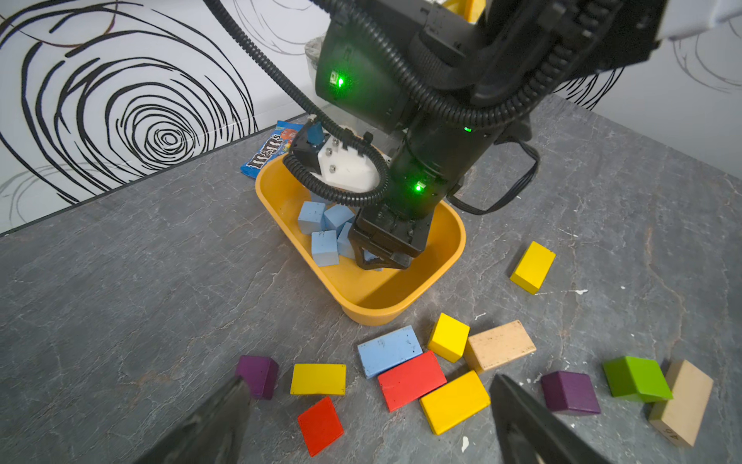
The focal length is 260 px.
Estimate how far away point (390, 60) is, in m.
0.143
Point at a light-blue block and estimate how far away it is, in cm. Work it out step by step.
Pixel: (395, 347)
Opposite edges: (361, 362), (417, 340)
Span in pixels = √((417 - 361)² + (362 - 340)²) = 60 px
Real span ≈ 5.9 cm
Distance from the camera = focal length · real span / span in pixels = 260 · 5.9 / 60 = 25.6 cm
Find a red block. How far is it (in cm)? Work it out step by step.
Pixel: (416, 377)
Opposite edges: (383, 394), (439, 366)
Span in pixels = √((439 - 383)² + (394 - 366)²) = 63 px
Real span ≈ 5.9 cm
Distance from the camera = focal length · real span / span in pixels = 260 · 5.9 / 63 = 24.3 cm
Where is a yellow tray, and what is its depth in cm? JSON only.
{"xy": [375, 295], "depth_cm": 30.2}
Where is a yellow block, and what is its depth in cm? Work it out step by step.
Pixel: (460, 398)
Opposite edges: (427, 418), (483, 386)
Span in pixels = √((483 - 427)² + (418 - 386)²) = 64 px
Real span ≈ 6.0 cm
Distance from the camera = focal length · real span / span in pixels = 260 · 6.0 / 64 = 24.4 cm
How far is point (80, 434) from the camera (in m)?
0.228
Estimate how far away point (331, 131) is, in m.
0.181
